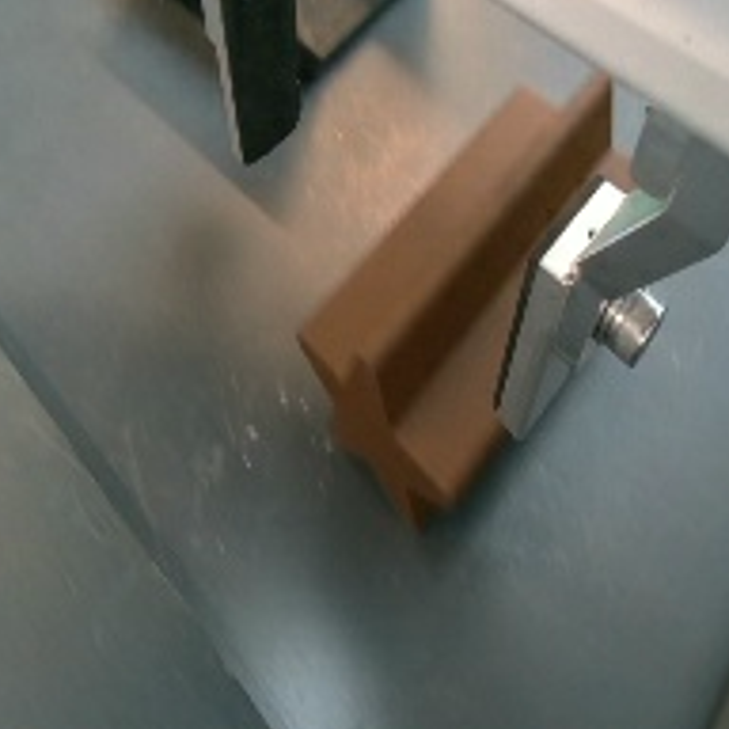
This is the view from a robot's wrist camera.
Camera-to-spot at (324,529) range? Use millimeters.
170 mm

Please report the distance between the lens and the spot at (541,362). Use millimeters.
123 mm

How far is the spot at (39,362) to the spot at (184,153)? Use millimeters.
83 mm

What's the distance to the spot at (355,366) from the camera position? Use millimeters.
138 mm

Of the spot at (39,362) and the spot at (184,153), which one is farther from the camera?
the spot at (184,153)

